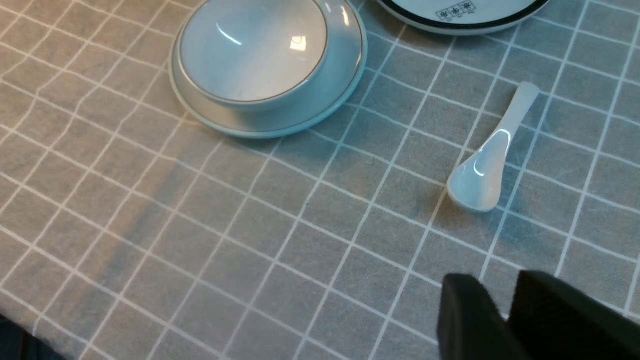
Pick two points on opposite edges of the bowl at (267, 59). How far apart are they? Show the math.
Physical size: about 17.9 cm
Edges: (169, 69), (363, 69)
Apparent size = 363 - 169 = 194 px
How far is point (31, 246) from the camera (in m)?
0.380
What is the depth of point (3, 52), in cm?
46.8
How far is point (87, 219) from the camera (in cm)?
38.5
